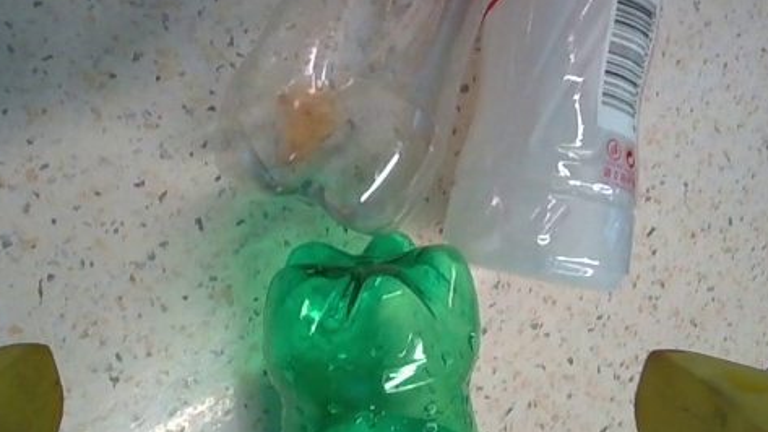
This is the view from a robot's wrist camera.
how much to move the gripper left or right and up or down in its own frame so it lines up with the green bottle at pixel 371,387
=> right 0.6cm / down 5.4cm
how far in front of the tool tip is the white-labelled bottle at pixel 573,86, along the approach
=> 10.1cm
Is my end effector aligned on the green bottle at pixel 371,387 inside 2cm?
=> no
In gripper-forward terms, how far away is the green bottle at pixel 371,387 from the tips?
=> 4.8cm
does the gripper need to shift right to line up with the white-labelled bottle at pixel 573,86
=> yes
